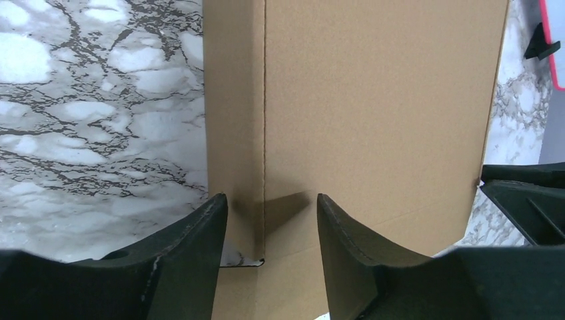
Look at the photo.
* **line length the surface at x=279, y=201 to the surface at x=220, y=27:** 93 mm.
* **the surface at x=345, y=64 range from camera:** 151 mm.
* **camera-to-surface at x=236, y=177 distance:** 147 mm.
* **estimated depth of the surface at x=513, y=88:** 459 mm.
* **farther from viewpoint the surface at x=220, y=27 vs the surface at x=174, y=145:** The surface at x=174, y=145.
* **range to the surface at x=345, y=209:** 174 mm.
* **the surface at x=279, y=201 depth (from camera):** 143 mm.
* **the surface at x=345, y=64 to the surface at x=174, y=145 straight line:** 107 mm.
